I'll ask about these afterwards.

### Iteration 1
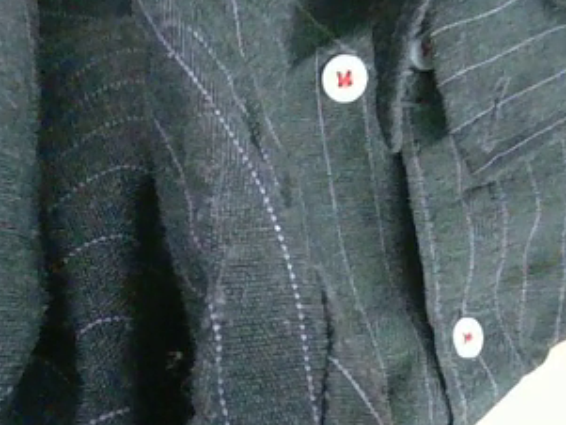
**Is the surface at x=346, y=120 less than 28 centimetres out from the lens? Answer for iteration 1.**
Yes.


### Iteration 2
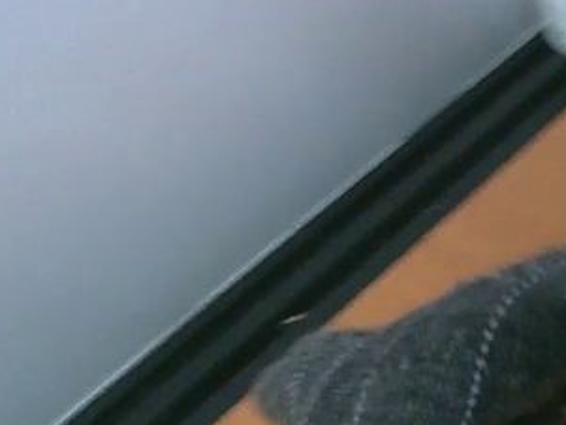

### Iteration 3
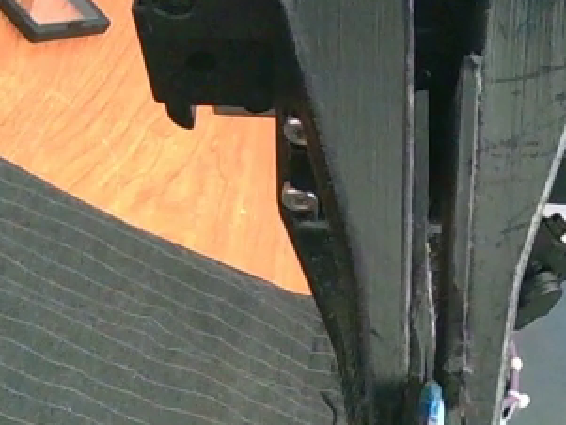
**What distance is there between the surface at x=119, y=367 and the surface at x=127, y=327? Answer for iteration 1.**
About 0.7 centimetres.

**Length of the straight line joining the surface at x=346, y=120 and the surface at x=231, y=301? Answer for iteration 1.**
About 10.7 centimetres.


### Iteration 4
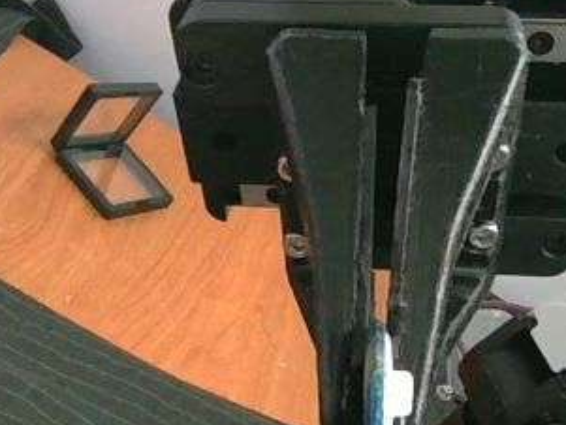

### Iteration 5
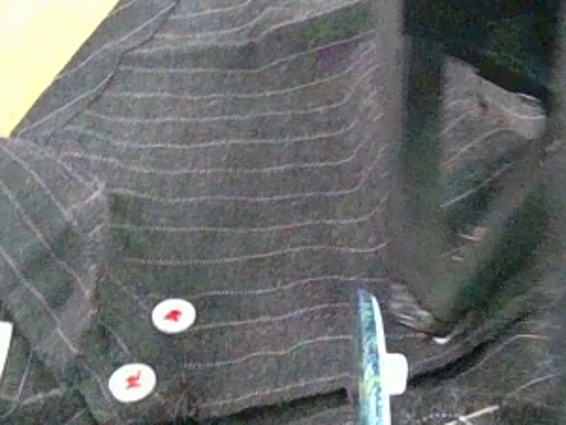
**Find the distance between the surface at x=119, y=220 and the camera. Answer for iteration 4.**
About 58.2 centimetres.

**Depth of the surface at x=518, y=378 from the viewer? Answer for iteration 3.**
About 55.5 centimetres.

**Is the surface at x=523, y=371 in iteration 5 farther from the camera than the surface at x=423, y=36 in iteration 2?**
No.

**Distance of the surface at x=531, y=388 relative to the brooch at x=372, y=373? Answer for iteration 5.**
About 6.9 centimetres.

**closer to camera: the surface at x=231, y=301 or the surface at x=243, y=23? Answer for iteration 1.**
The surface at x=231, y=301.

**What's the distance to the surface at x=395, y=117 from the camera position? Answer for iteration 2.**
About 37.2 centimetres.

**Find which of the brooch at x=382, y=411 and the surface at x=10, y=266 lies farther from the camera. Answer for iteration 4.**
The surface at x=10, y=266.

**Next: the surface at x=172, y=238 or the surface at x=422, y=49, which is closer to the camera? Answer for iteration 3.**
The surface at x=422, y=49.

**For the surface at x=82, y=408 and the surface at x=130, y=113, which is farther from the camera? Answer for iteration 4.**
The surface at x=130, y=113.

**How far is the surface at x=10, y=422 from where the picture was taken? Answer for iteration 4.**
About 40.3 centimetres.

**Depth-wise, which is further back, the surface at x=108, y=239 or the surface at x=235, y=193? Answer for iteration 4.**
The surface at x=108, y=239.

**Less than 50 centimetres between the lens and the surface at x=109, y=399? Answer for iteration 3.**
Yes.

